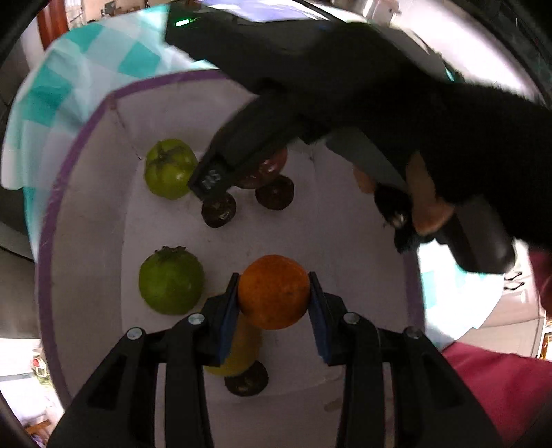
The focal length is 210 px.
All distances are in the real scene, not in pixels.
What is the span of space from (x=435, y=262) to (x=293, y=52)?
348 mm

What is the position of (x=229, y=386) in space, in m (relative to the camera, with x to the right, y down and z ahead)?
(-0.041, 0.145, 0.150)

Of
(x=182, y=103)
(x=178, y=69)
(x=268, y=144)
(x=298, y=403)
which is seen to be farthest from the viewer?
(x=178, y=69)

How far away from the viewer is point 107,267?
0.162m

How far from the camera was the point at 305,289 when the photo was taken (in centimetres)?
9.6

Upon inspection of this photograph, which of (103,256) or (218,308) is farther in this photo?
(103,256)

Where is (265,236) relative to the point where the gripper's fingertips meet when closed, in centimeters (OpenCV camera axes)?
(-1.0, -2.4, 9.7)

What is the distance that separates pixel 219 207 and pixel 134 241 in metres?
0.107

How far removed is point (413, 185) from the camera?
0.234 feet

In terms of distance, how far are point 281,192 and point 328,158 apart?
0.071m

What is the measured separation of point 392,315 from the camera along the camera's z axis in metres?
0.132

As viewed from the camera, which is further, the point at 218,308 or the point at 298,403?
the point at 298,403

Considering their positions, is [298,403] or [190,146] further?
[190,146]

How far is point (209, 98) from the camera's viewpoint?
18.5cm

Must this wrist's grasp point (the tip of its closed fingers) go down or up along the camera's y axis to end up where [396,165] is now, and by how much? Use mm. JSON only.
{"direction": "up", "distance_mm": 60}

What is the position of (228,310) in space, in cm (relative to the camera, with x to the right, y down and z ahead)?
(-1.9, 3.4, 8.1)

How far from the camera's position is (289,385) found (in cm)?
17.4

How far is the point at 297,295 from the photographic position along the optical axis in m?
0.091

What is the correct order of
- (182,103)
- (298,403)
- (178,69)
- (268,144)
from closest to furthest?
(268,144) < (298,403) < (182,103) < (178,69)

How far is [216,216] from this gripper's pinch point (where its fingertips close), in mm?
100

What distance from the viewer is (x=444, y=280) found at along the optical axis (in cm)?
25.5

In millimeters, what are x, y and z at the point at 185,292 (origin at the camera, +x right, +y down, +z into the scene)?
(-70, 52, 152)

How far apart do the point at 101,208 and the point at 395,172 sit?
0.769 feet

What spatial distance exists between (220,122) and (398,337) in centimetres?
25.0

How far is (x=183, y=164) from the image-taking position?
18.6 centimetres

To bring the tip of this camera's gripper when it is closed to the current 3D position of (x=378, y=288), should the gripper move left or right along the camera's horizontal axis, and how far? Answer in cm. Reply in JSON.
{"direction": "right", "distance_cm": 8.4}

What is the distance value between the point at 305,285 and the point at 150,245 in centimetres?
18.1
